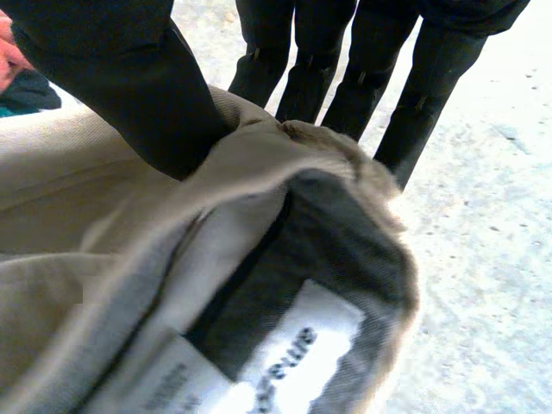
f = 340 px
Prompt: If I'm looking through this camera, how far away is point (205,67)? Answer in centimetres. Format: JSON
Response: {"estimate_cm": 74.0}

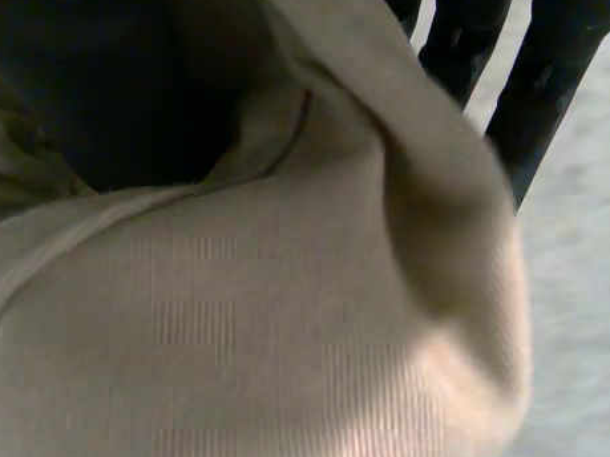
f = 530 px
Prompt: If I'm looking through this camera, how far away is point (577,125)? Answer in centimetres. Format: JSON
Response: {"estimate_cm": 54.6}

